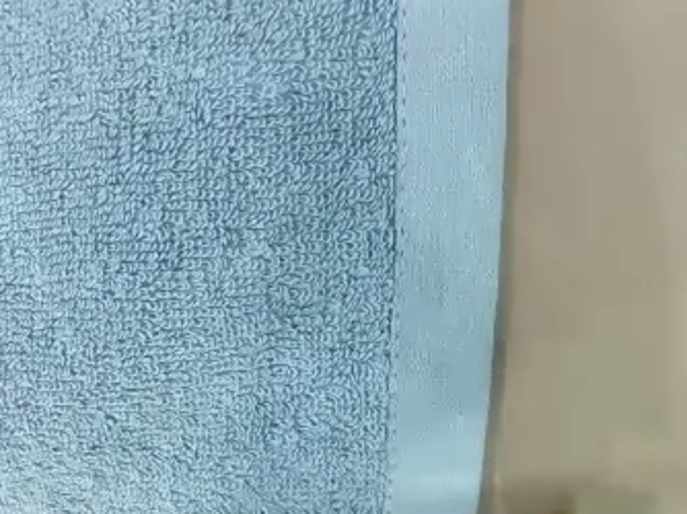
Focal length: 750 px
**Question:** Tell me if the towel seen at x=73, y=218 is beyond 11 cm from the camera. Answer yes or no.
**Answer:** yes

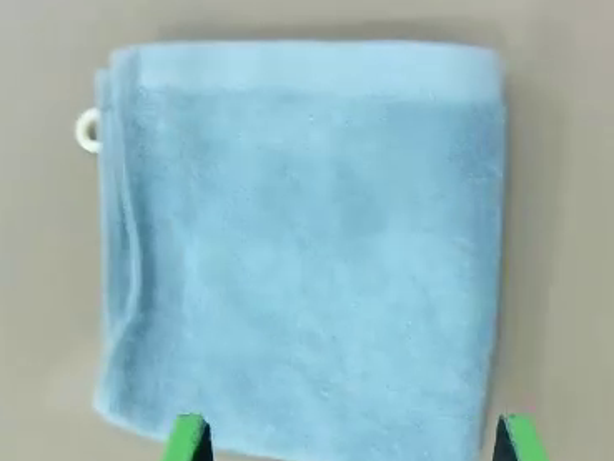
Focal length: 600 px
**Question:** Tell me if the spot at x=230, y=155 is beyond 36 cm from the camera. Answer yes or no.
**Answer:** no

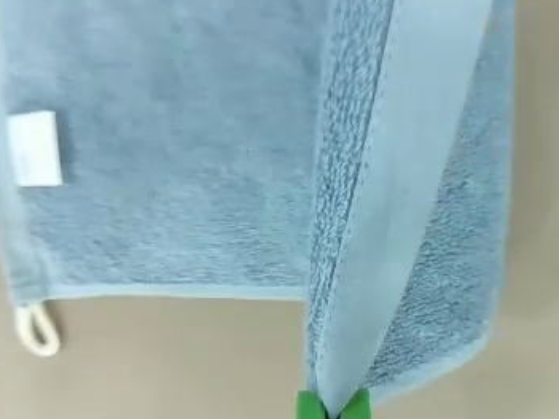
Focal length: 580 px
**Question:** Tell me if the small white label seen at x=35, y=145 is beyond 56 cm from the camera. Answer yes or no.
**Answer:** no

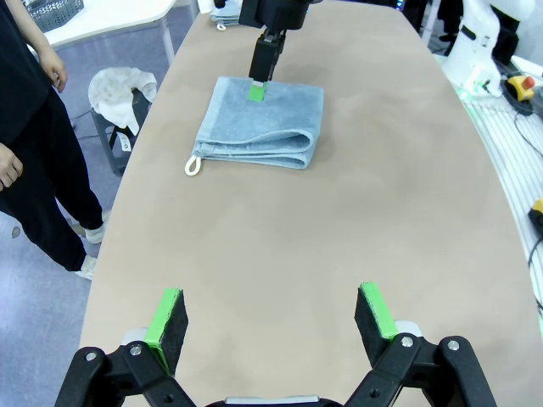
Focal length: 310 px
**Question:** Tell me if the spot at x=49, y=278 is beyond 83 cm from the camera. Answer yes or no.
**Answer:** yes

